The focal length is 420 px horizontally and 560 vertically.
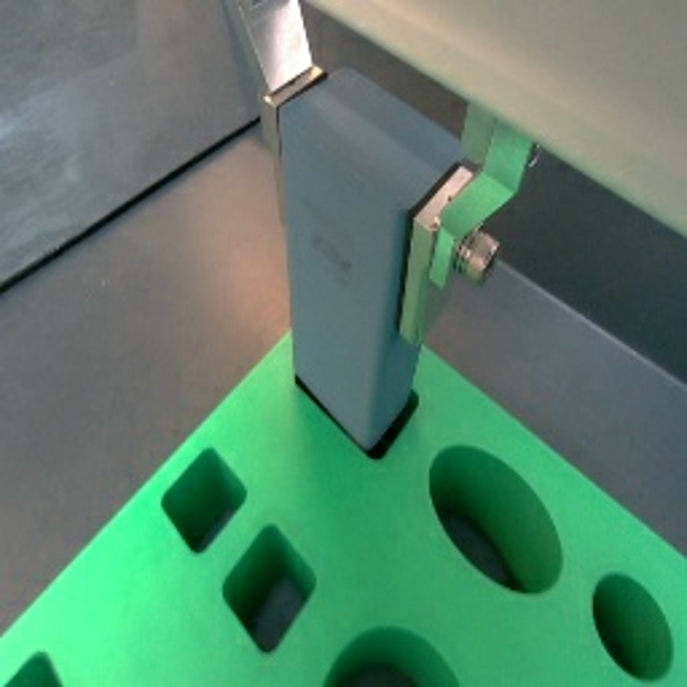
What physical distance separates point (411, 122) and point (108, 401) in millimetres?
220

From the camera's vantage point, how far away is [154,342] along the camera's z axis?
0.277 meters

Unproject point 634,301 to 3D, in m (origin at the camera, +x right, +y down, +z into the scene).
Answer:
(0.190, -0.020, 0.264)

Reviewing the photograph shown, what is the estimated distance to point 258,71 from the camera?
129 millimetres

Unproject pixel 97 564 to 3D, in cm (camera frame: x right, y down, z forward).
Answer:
(-9.1, 6.4, 15.9)

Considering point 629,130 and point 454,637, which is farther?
point 454,637

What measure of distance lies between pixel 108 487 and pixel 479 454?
193 mm

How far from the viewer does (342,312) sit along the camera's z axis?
0.486 feet

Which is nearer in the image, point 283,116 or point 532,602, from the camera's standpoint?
point 283,116

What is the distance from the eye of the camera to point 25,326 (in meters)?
0.283

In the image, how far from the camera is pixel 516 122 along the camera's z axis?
72 millimetres

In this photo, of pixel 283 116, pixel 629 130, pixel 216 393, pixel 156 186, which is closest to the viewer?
pixel 629 130

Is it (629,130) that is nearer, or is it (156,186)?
(629,130)

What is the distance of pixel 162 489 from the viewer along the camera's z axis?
174 mm

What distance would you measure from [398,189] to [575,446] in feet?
0.637

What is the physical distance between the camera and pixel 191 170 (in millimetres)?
374

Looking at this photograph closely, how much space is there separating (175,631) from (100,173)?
0.292 m

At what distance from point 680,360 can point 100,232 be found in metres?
0.416

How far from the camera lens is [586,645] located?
0.147m

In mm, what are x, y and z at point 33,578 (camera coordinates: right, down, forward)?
(-148, 86, 203)

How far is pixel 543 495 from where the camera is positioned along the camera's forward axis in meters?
0.174

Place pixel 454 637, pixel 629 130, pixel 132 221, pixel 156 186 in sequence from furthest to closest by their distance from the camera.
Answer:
pixel 156 186, pixel 132 221, pixel 454 637, pixel 629 130

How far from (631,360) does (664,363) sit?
0.017m
